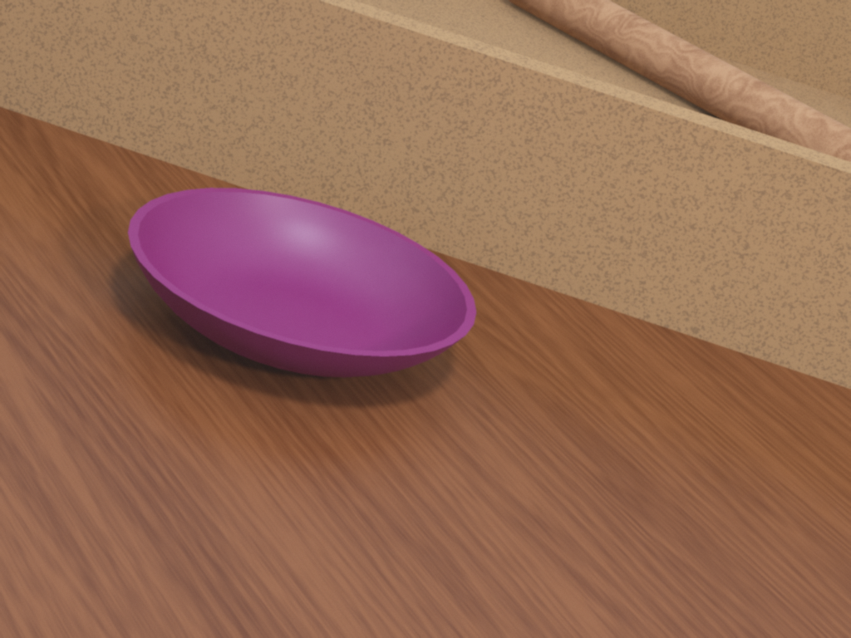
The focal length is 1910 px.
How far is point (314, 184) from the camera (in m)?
0.684
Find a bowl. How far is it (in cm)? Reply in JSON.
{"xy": [299, 282], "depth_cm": 61.9}
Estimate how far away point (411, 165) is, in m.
0.675
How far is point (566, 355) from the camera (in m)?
0.636
